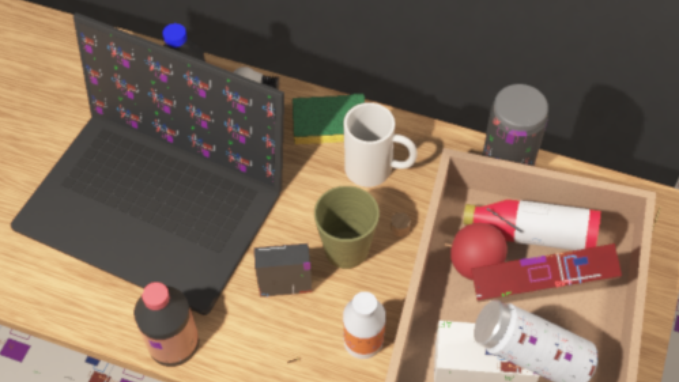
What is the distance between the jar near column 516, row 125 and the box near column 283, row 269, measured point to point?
approximately 37 centimeters
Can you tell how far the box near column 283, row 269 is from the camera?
approximately 130 centimeters
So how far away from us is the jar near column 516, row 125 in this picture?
approximately 133 centimeters
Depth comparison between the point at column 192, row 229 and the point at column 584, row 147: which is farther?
the point at column 584, row 147
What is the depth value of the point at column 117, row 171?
approximately 146 centimeters
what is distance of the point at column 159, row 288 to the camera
approximately 120 centimeters
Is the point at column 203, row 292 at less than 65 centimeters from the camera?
no
